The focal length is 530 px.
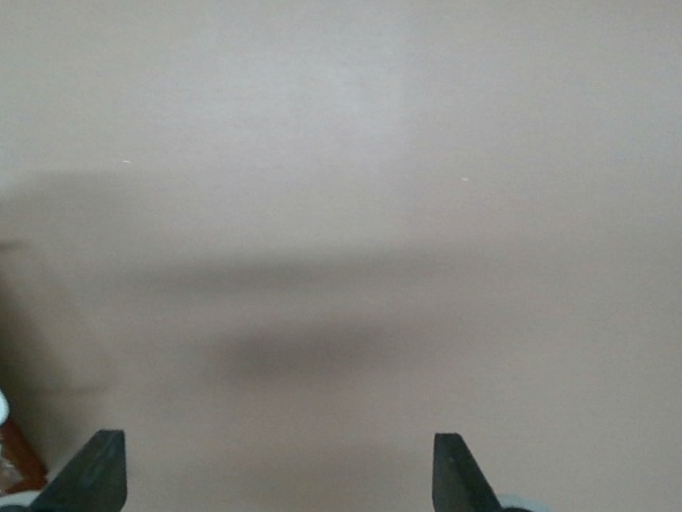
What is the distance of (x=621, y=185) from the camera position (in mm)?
540

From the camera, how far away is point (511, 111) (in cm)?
51.8

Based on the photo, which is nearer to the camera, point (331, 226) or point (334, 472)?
point (331, 226)

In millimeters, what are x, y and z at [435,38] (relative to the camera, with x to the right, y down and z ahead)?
(90, -207, 499)

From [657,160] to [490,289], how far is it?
0.684 feet

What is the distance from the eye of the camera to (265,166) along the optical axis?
513 millimetres

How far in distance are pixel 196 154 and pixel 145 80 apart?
8.4cm

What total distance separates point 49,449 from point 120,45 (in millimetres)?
435

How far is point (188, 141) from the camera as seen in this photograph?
19.81 inches

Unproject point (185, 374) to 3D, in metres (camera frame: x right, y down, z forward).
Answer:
(-0.166, 0.127, 0.553)

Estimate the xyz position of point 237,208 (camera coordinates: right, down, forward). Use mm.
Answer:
(-105, -47, 520)

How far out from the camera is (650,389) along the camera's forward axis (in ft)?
1.936

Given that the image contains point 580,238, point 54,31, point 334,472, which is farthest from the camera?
point 334,472

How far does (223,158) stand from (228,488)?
1.194 ft

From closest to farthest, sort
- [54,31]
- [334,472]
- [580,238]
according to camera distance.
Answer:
1. [54,31]
2. [580,238]
3. [334,472]

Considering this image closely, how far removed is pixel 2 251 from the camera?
0.513 meters

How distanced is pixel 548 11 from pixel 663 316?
0.338m

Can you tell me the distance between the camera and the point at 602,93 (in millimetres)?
520

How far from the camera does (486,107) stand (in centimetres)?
51.5

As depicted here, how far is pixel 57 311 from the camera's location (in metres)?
0.530

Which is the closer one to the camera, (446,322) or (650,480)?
(446,322)

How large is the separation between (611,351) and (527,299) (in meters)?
0.113
